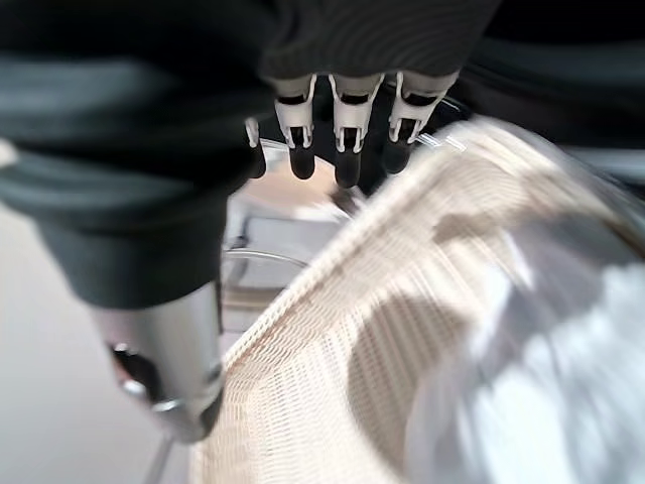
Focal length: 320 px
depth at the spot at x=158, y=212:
5.7 centimetres
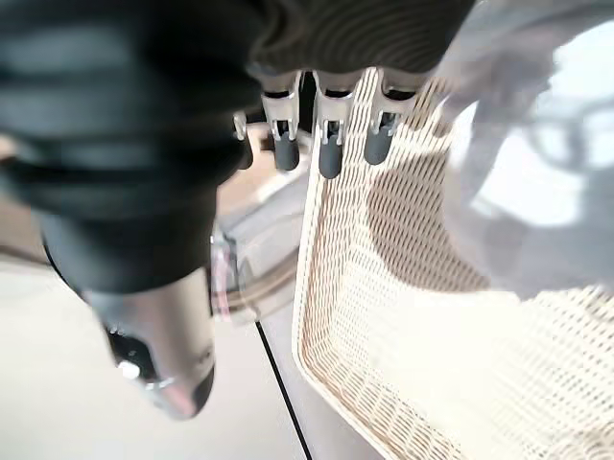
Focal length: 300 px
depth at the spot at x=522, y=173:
19.4 centimetres
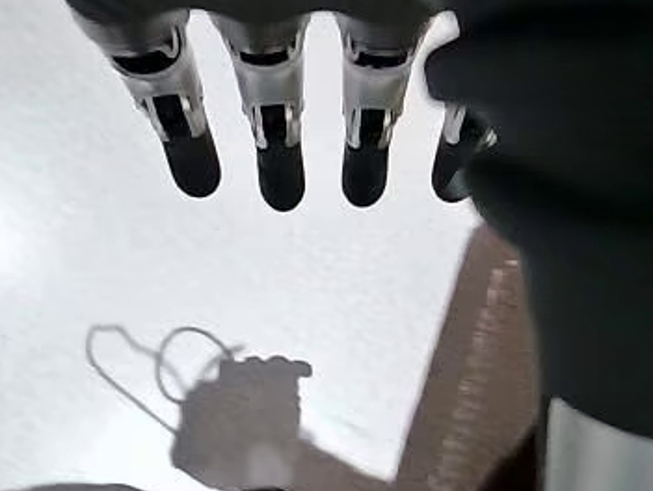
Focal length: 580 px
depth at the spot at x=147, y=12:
9.2 centimetres
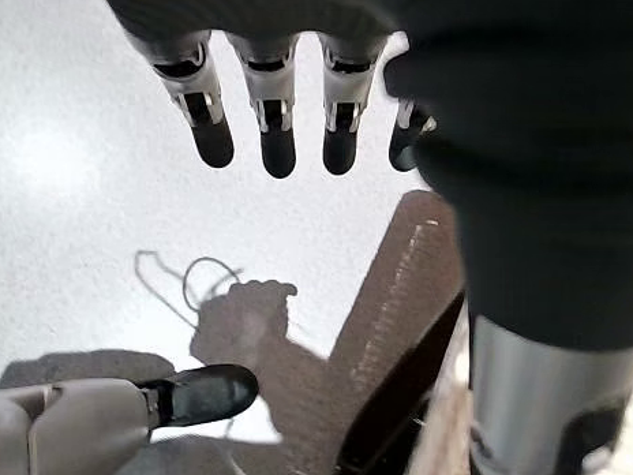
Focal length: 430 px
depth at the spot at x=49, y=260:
51.2 centimetres
